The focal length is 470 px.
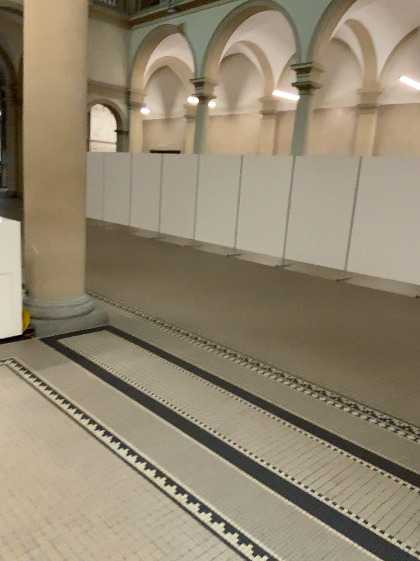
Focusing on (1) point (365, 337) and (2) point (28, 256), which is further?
(1) point (365, 337)

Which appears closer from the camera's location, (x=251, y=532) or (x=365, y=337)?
(x=251, y=532)

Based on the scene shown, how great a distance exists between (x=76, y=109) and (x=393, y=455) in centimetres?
352

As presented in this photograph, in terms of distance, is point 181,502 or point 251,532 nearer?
point 251,532

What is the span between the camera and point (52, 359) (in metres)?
3.61

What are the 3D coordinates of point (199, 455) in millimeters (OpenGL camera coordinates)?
(-63, -944, -2502)

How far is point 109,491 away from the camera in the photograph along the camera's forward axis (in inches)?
85.8

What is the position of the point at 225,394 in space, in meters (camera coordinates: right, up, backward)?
(0.10, -0.80, -3.25)

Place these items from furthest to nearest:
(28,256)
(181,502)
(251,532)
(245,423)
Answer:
(28,256)
(245,423)
(181,502)
(251,532)

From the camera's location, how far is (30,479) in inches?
87.9

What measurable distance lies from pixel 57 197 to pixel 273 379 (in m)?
2.40

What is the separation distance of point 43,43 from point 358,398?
3694 mm

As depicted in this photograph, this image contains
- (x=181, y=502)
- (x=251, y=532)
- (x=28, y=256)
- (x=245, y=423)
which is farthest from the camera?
(x=28, y=256)

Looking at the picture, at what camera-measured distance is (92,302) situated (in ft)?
15.4

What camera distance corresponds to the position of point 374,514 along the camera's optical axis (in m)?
2.14

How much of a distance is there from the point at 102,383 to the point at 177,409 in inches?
24.5

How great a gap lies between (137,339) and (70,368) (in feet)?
2.71

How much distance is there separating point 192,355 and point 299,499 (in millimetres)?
1881

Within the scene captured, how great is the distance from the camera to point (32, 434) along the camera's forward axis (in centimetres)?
261

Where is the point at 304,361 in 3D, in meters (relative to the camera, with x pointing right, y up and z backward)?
(0.79, -0.70, -3.97)

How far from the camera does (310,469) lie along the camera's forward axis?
8.07 feet

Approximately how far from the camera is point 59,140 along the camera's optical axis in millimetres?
3977

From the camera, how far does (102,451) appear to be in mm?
2479
